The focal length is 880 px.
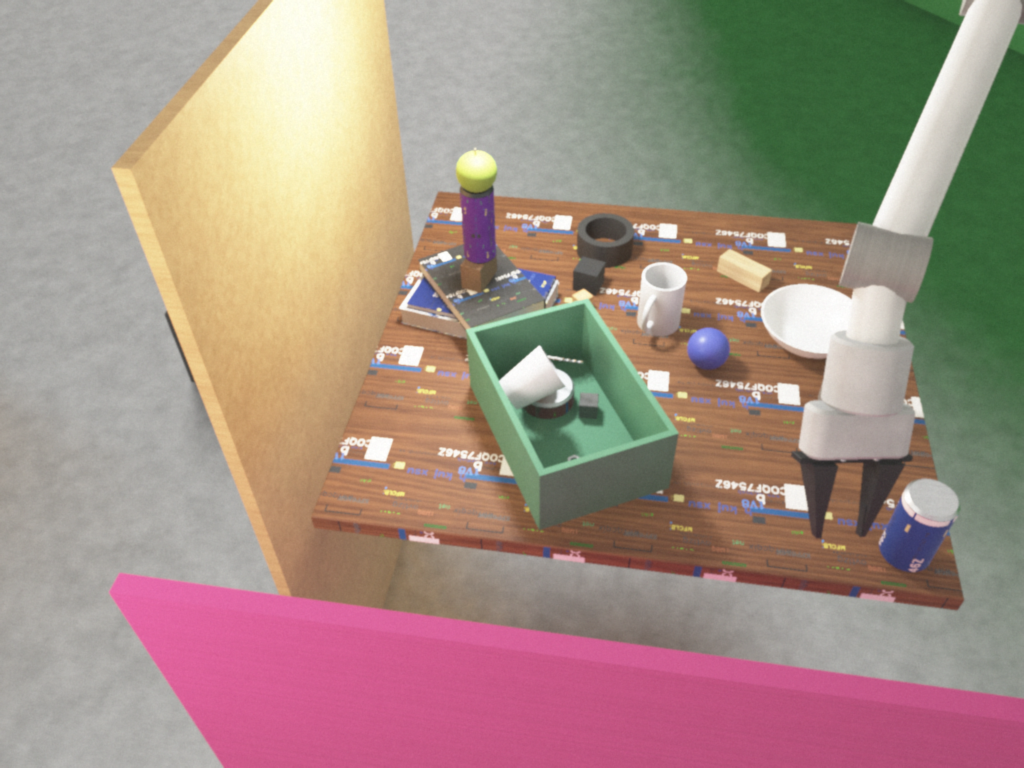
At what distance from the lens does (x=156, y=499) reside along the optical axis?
221.2cm

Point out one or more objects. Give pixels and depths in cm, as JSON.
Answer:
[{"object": "box", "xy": [477, 274], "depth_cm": 143.7}]

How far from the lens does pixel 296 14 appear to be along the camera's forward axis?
1179 mm

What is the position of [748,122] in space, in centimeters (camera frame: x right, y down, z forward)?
(93.1, -103.0, 345.5)

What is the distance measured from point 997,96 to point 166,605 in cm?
385.5

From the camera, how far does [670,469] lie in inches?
48.27

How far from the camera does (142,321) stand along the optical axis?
2688 mm

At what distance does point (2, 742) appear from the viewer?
5.866ft

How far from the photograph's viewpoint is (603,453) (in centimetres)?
115.0

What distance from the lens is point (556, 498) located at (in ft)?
3.852

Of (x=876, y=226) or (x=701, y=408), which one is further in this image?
(x=701, y=408)

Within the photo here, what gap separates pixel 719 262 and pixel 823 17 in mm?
3133

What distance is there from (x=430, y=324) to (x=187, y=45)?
126.34 inches

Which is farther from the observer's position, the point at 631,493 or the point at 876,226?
the point at 631,493

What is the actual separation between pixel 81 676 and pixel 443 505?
3.745 feet

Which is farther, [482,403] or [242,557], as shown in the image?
[242,557]

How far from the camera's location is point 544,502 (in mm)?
1171

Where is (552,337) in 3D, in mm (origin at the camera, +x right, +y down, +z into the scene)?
(64, -74, 1389)
